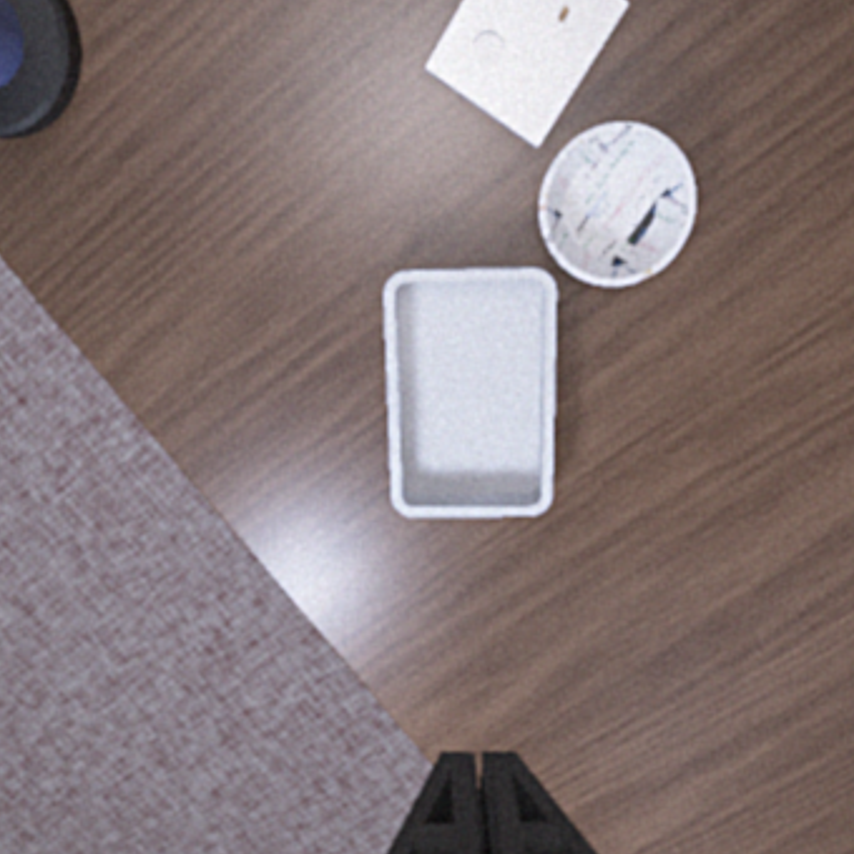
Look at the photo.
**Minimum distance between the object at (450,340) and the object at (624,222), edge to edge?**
around 0.8 centimeters

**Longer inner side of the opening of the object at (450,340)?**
around 12.2 centimeters

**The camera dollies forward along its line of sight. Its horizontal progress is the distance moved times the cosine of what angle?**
around 77 deg

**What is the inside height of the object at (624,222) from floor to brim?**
around 2.2 centimeters

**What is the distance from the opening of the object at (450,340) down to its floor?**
around 2.4 centimeters

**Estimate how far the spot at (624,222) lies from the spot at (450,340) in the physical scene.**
around 10.9 centimeters

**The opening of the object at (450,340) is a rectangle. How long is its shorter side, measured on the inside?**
around 7.8 centimeters

